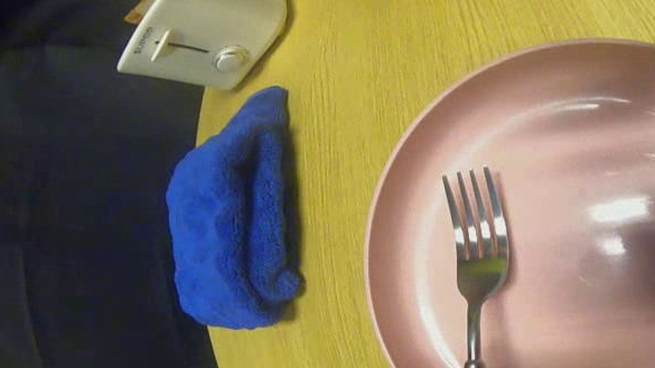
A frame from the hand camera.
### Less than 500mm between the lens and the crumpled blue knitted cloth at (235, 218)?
yep

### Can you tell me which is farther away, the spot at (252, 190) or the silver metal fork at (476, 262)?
the spot at (252, 190)

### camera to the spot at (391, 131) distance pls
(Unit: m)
0.21m

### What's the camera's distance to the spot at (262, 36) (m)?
0.34m

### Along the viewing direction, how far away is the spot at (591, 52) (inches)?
4in

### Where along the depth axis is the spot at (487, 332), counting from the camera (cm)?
14cm

